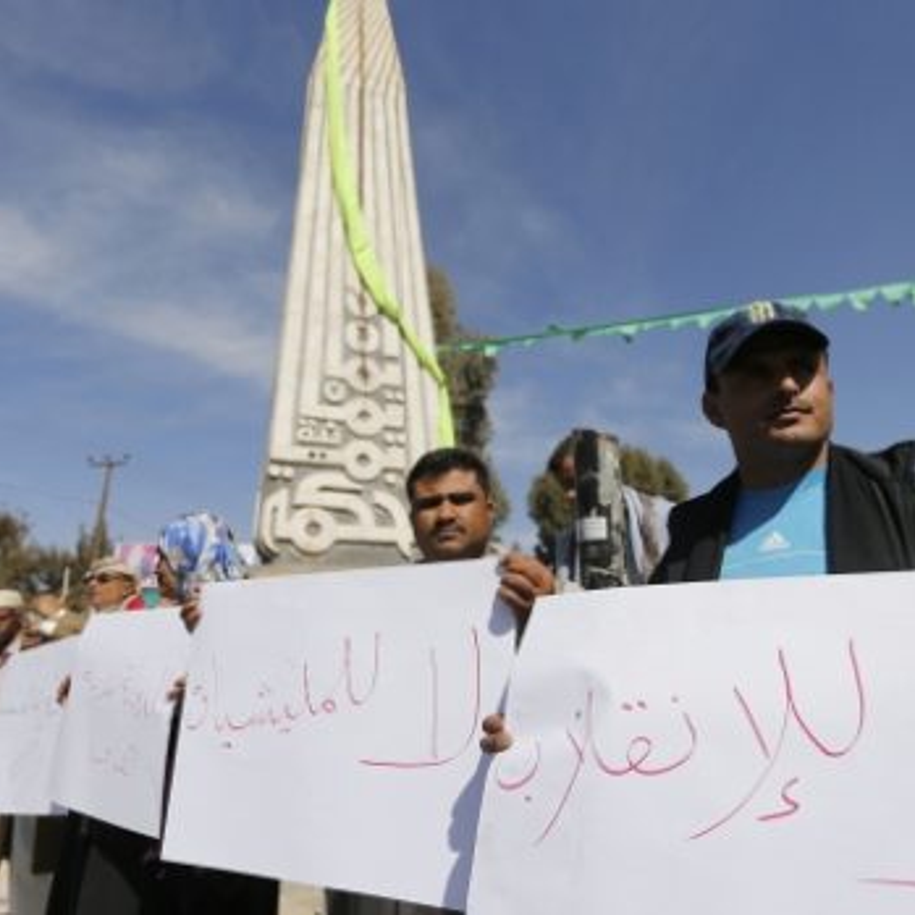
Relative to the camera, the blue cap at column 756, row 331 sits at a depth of 1.37 meters.
